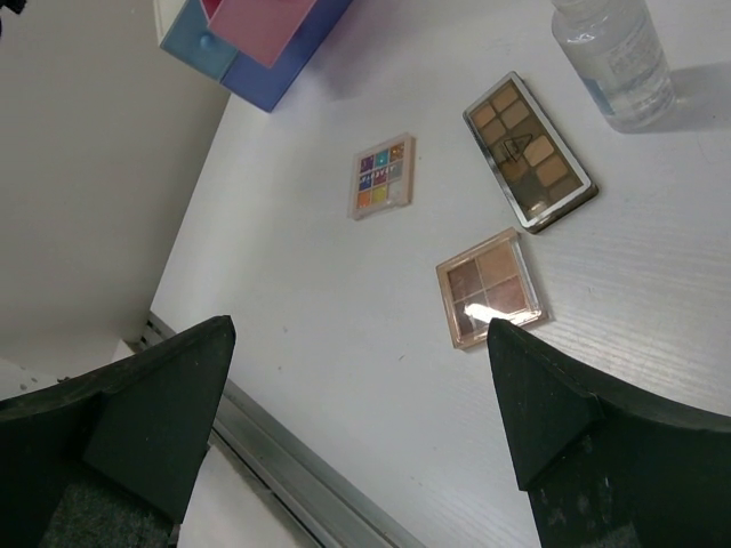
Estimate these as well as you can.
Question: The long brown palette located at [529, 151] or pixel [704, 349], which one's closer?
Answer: It's pixel [704, 349].

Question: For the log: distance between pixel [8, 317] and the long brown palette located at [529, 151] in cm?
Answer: It's about 77.3 cm.

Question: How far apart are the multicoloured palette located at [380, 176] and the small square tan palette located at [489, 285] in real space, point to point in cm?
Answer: 17.1 cm

